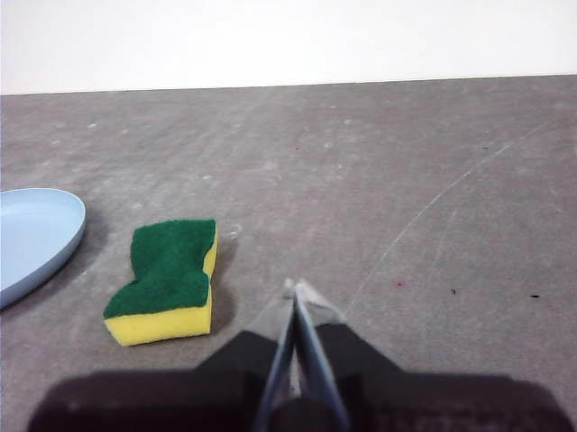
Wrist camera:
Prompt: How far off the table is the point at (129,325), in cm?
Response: Its height is 2.3 cm.

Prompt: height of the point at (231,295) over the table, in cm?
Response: Its height is 0.0 cm.

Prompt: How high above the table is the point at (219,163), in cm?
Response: Its height is 0.0 cm.

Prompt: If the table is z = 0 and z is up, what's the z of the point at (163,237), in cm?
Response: Its height is 3.6 cm.

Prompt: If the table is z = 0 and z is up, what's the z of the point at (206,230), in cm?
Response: It's 3.2 cm up.

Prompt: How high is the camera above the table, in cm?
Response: The camera is at 21.5 cm.

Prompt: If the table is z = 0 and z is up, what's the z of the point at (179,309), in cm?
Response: Its height is 3.0 cm.

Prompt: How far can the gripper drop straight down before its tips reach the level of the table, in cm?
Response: I'd estimate 12.0 cm.

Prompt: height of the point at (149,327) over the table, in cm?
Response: It's 1.8 cm up.

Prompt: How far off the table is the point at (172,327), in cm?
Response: Its height is 1.6 cm.

